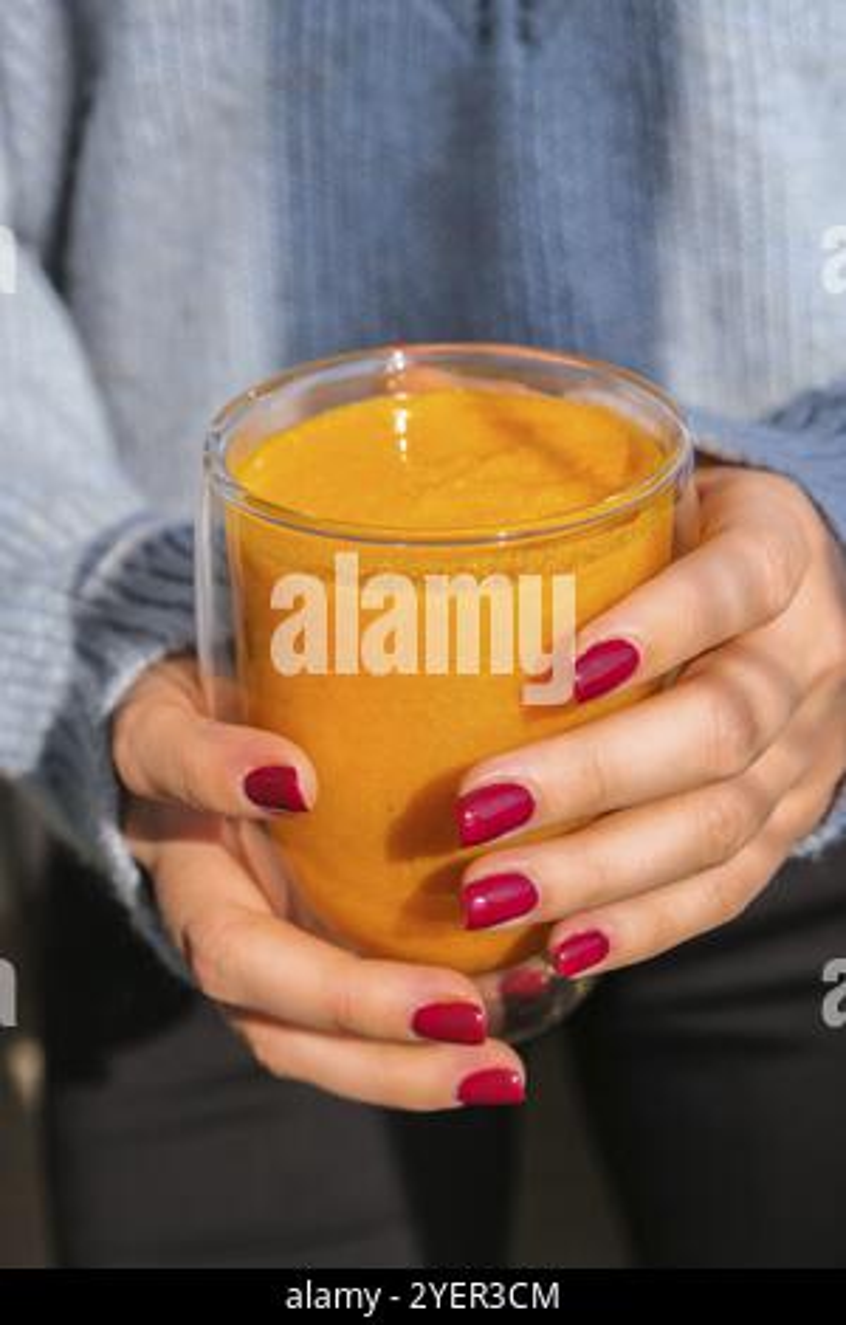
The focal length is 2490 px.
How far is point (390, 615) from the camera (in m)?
0.419
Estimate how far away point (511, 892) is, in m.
0.443
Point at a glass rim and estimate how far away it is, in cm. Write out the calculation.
Position in the image: (446, 534)
Edges: (204, 449), (689, 449)
Size in pixels = 689 - 204 = 485 px
True size ≈ 8.6 cm
Depth = focal length × true size / size in pixels = 2490 × 8.6 / 485 = 44.2 cm
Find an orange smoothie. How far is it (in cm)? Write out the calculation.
Position in the image: (430, 714)
Edges: (345, 940), (492, 387)
Size in pixels = √((492 - 345)² + (940 - 387)²) = 572 px
True size ≈ 10.2 cm
Depth = focal length × true size / size in pixels = 2490 × 10.2 / 572 = 44.4 cm
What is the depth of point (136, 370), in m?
0.627
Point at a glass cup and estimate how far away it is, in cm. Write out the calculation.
Position in the image: (418, 706)
Edges: (384, 954), (446, 345)
Size in pixels = √((446 - 384)² + (954 - 345)²) = 612 px
True size ≈ 10.9 cm
Depth = focal length × true size / size in pixels = 2490 × 10.9 / 612 = 44.3 cm
